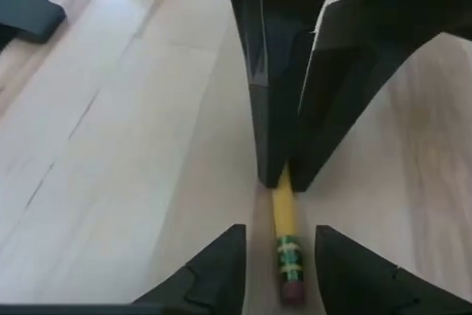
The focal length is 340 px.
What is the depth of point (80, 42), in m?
0.163
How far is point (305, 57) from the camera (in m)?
0.099
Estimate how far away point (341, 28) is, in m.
0.104
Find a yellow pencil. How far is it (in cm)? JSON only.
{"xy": [291, 259], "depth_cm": 10.7}
